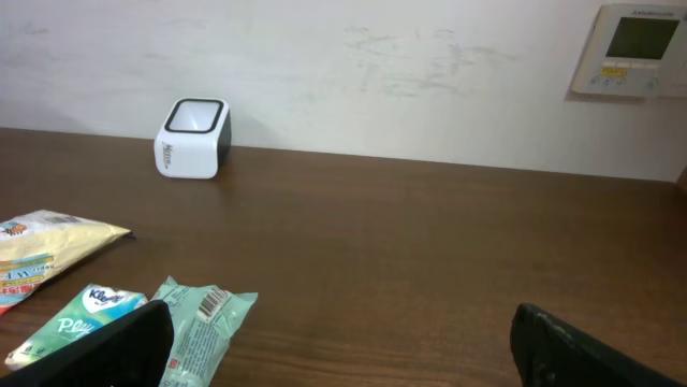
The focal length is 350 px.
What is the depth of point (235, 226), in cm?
42.5
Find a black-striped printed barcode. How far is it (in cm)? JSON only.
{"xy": [216, 299], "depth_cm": 26.9}
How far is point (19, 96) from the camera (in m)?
0.63
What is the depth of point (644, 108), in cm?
56.2
